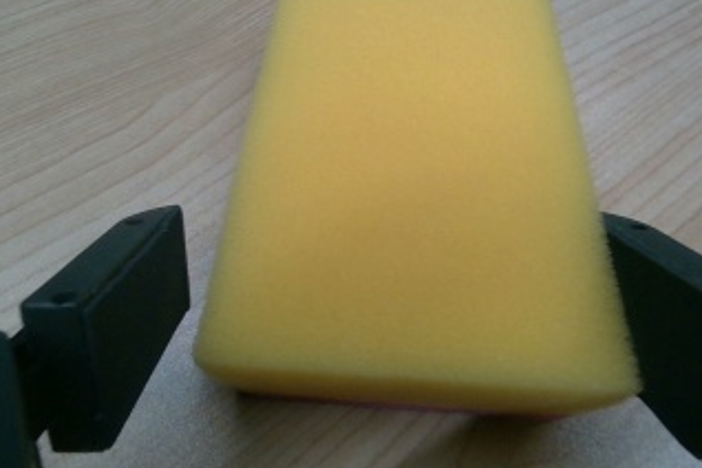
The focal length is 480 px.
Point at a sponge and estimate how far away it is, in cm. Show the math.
Position in the image: (407, 195)
Edges: (232, 189), (592, 189)
Span in pixels = 592 − 232 = 360 px
Real span ≈ 6.4 cm
Depth = focal length × real span / span in pixels = 480 × 6.4 / 360 = 8.5 cm
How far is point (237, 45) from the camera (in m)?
0.163
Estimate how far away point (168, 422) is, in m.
0.103
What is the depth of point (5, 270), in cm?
12.5
